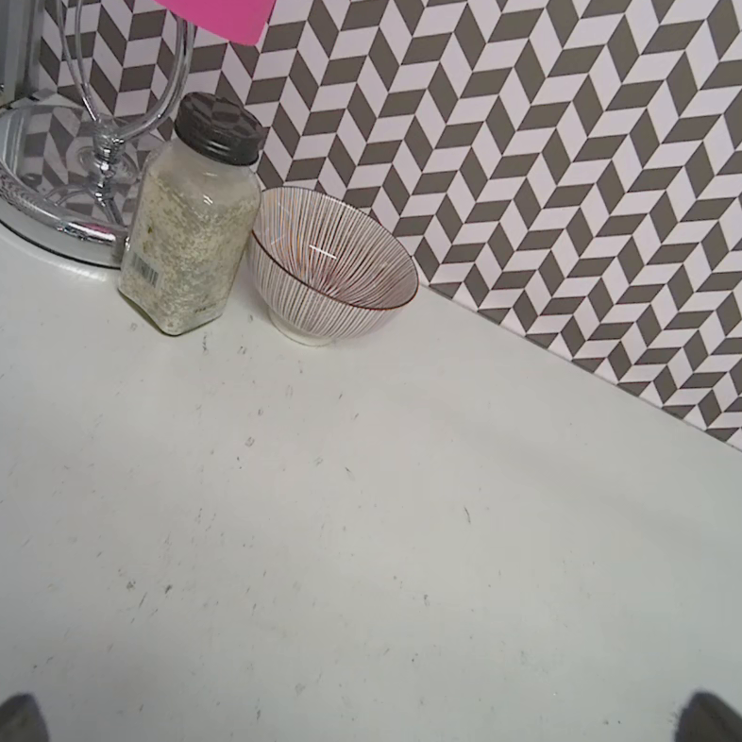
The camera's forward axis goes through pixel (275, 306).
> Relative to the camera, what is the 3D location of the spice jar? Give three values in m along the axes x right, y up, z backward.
(-0.083, 0.061, -0.324)
